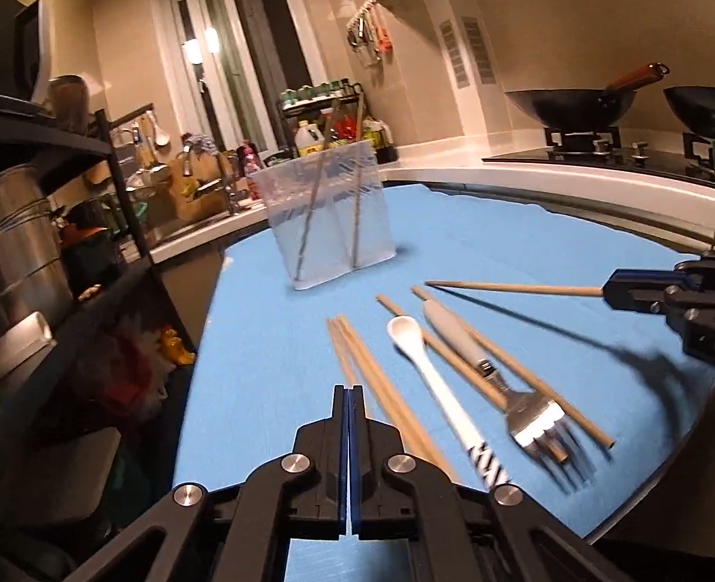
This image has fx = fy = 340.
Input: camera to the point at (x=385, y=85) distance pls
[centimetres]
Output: 125.9
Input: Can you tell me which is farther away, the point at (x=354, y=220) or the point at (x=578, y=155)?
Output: point at (x=578, y=155)
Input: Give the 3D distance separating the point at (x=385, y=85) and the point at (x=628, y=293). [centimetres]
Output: 141.2
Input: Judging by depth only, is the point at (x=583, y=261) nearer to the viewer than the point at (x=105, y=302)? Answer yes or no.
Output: Yes
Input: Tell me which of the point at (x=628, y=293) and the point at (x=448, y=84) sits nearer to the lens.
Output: point at (x=628, y=293)
